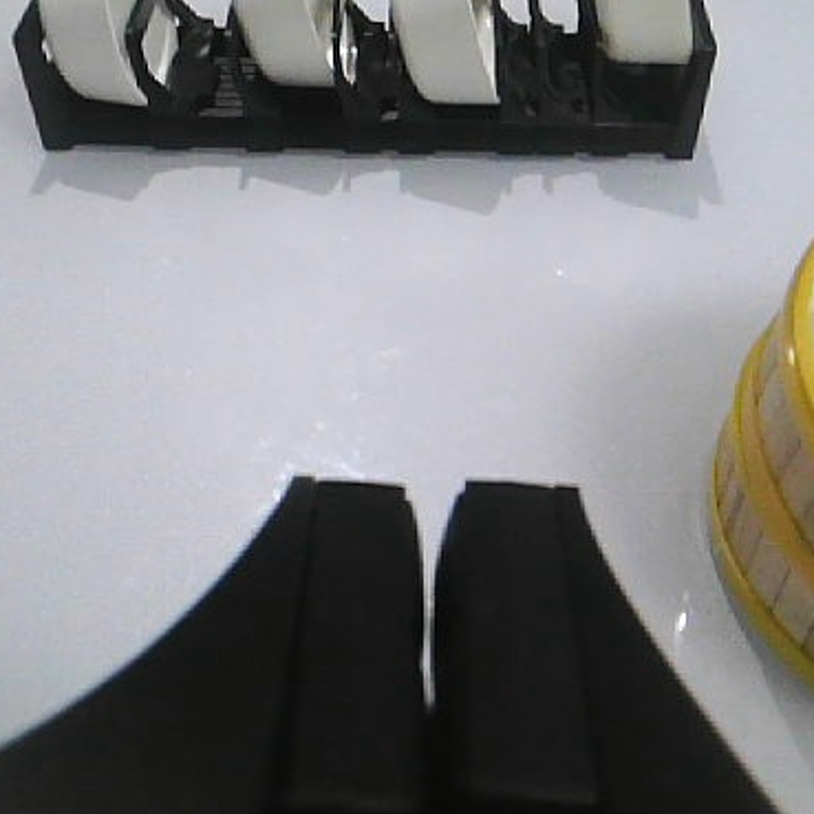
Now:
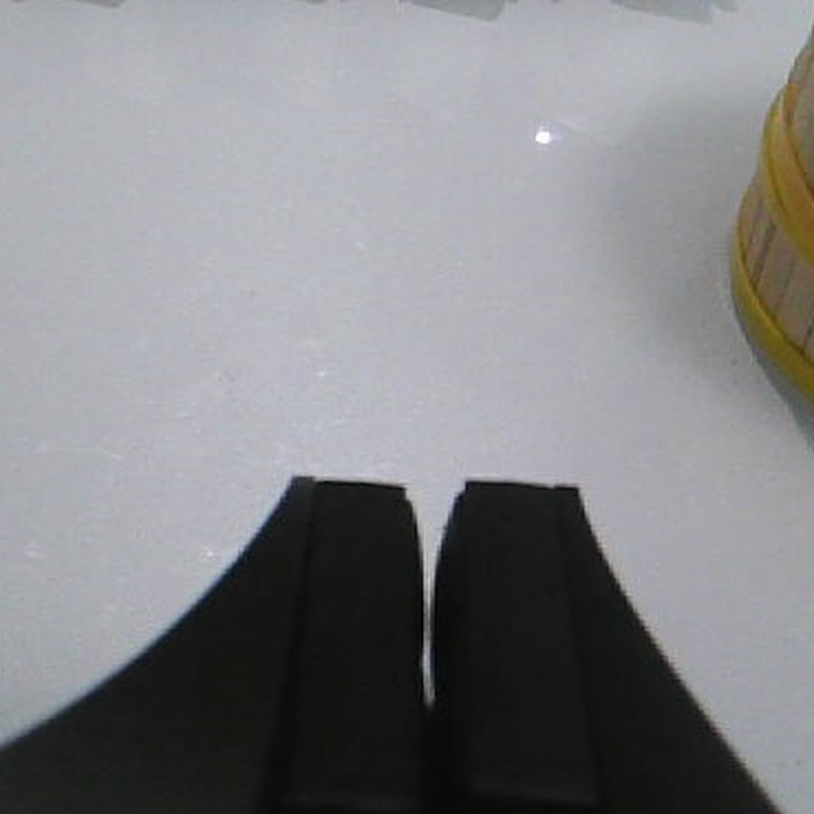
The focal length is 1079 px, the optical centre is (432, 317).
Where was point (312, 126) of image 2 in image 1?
[315, 338]
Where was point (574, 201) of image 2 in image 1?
[561, 424]
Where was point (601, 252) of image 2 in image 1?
[585, 484]
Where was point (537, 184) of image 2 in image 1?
[526, 404]
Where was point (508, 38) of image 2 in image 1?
[502, 234]
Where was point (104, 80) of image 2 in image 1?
[120, 286]
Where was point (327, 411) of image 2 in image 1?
hidden
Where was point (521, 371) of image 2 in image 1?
hidden
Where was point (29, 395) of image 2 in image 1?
[47, 649]
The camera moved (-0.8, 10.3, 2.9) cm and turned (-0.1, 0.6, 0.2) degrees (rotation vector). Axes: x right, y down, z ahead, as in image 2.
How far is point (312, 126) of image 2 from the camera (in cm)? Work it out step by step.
In image 1: (315, 338)
Lens distortion: small
Corrected for the turn = (315, 338) rotated by (0.1, -0.6, -0.2) degrees = (304, 337)
Disparity in y = 337 - 126 = 211 px
Pixels from centre = 337 - 317 = 20 px
Depth = (focal length * move down - pixels from centre * move ahead) / disparity = (1079 * 10.3 - 20 * 2.9) / 211 = (11113.7 - 58) / 211 = 11055.7 / 211 = 52.4 cm
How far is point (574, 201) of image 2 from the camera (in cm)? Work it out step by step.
In image 1: (561, 424)
Lens distortion: small
Corrected for the turn = (561, 424) rotated by (0.1, -0.6, -0.2) degrees = (550, 422)
Disparity in y = 422 - 201 = 221 px
Pixels from centre = 422 - 317 = 105 px
Depth = (focal length * move down - pixels from centre * move ahead) / disparity = (1079 * 10.3 - 105 * 2.9) / 221 = (11113.7 - 304.5) / 221 = 10809.2 / 221 = 48.9 cm
